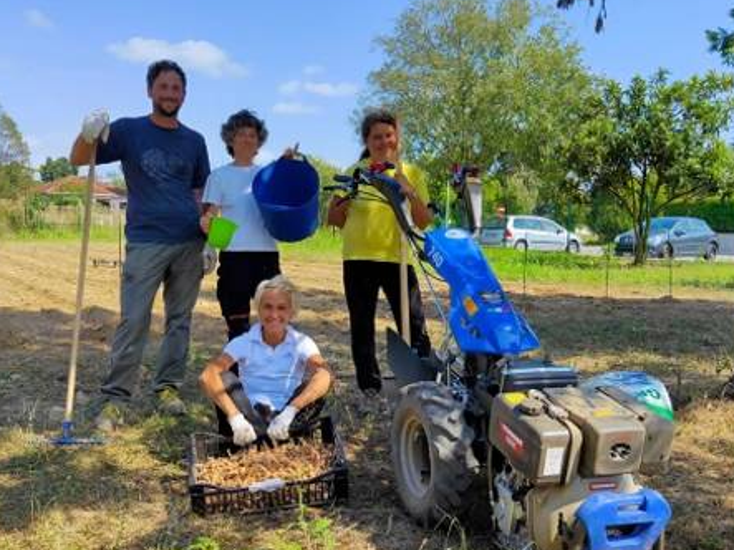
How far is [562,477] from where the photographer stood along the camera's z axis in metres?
2.36

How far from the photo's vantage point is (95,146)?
415 centimetres

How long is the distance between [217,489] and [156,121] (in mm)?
2228

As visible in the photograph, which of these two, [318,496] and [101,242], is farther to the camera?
[101,242]

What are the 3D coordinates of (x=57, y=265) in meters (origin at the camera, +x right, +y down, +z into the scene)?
(-6.21, -0.18, 15.47)

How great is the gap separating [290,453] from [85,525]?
891mm

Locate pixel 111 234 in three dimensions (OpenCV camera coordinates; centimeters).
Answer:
(-926, -148, 2811)

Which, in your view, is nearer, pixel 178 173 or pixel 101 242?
pixel 178 173

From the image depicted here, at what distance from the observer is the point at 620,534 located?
8.04ft

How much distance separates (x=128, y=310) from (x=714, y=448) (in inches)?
125

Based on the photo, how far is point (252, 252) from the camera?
4249 millimetres

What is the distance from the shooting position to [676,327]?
8.01 metres

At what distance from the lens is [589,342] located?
7.17 m

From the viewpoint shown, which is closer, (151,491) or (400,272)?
(151,491)

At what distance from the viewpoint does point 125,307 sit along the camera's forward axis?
4.36 metres

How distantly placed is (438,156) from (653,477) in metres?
28.7

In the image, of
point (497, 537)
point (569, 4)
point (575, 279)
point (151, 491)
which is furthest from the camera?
point (575, 279)

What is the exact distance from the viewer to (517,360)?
2.89m

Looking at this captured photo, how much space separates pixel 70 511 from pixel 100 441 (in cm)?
78

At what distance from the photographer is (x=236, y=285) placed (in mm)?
4236

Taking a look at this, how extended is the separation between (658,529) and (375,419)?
2.10 m

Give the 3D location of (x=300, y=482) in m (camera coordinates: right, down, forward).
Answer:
(-0.27, 0.84, 3.15)

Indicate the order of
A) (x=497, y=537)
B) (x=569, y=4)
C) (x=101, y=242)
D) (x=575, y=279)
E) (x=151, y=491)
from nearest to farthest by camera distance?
(x=497, y=537), (x=151, y=491), (x=569, y=4), (x=575, y=279), (x=101, y=242)
